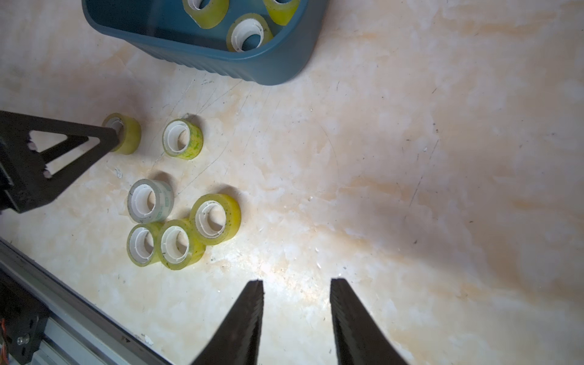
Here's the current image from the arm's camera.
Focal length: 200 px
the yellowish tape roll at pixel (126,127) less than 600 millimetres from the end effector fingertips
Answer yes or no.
Yes.
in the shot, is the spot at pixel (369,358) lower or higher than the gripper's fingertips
Lower.
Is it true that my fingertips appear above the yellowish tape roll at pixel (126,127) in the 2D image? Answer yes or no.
No.
